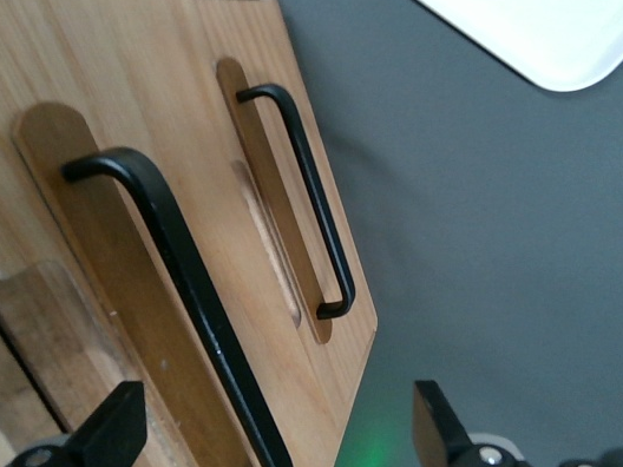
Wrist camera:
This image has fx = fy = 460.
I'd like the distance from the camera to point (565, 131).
Point (565, 131) sits about 0.350m away.

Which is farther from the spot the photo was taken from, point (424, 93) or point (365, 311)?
I'd go with point (365, 311).

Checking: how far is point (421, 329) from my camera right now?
0.470m or so.

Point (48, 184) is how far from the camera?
0.148m from the camera.

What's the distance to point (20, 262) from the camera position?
0.139m from the camera.

